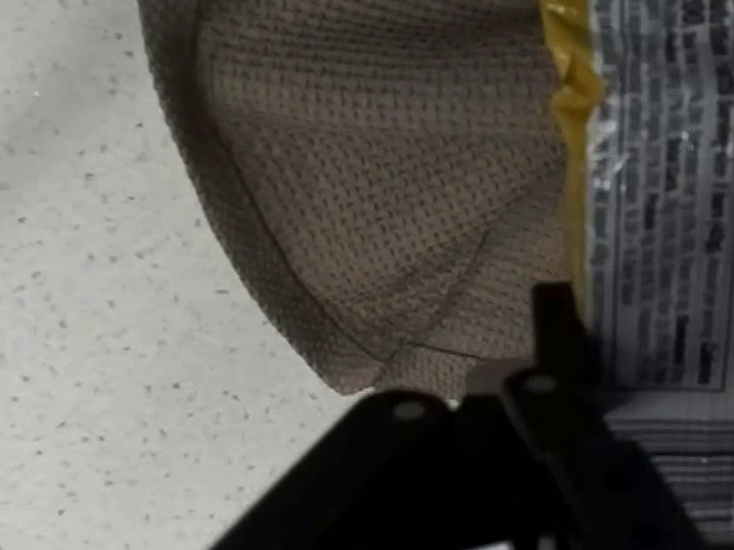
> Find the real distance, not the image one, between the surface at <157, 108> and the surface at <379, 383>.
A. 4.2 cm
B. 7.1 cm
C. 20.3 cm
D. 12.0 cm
D
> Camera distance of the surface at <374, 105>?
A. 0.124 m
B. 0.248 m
B
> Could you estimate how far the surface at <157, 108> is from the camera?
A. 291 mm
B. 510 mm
A
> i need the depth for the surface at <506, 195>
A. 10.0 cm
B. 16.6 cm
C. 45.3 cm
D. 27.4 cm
D
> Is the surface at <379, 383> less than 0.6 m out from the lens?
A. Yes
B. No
A
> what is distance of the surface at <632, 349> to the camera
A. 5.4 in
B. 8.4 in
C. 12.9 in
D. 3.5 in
A
